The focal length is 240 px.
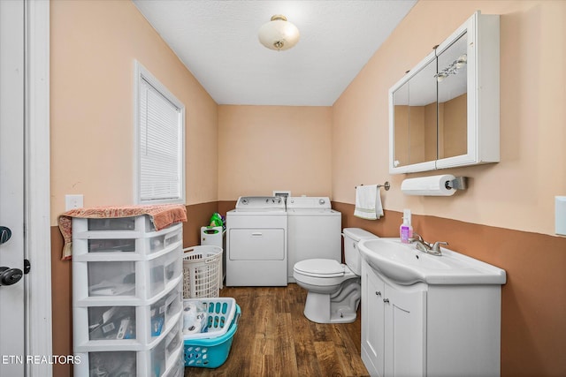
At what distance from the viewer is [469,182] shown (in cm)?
114

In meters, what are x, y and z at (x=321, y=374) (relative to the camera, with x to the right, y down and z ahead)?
(0.23, 1.14, 1.46)

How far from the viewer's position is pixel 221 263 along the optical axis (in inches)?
103

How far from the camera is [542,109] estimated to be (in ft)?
2.78

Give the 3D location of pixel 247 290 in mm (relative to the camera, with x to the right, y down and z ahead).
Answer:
(-402, 1152, 2682)

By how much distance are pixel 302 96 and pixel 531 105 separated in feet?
8.31

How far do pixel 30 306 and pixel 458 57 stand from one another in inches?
82.5

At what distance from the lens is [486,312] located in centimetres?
98

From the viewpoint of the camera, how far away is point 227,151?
11.3 feet

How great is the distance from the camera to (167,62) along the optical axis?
1992 millimetres

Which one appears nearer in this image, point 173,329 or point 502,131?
point 502,131

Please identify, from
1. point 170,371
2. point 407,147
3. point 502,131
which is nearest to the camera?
point 502,131

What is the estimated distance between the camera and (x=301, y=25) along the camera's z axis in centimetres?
174

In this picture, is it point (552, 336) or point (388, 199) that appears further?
point (388, 199)

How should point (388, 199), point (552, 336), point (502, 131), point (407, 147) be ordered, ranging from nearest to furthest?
point (552, 336) < point (502, 131) < point (407, 147) < point (388, 199)

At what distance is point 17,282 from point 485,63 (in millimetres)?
2001

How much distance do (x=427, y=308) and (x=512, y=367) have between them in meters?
0.39

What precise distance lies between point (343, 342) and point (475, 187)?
140 centimetres

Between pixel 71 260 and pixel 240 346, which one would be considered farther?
pixel 240 346

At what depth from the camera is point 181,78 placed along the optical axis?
2.27 metres

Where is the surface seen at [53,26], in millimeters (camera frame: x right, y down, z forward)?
(-965, -681, 1005)

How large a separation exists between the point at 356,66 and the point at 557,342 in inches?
92.4

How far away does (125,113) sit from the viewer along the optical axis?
1.46 m
